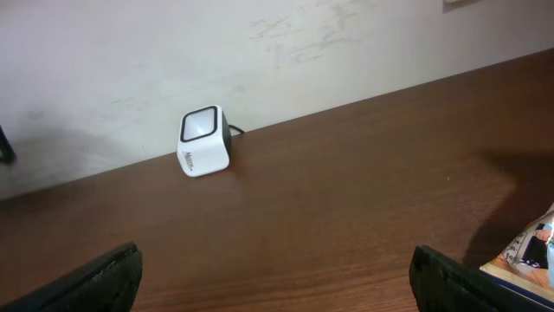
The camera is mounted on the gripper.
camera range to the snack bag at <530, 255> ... 0.199 m
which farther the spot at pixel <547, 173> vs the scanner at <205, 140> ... the scanner at <205, 140>
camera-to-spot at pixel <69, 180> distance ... 0.702 m
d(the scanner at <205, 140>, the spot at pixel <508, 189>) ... 0.426 m
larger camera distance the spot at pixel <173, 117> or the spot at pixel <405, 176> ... the spot at pixel <173, 117>
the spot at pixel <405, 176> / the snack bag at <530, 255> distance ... 0.169 m
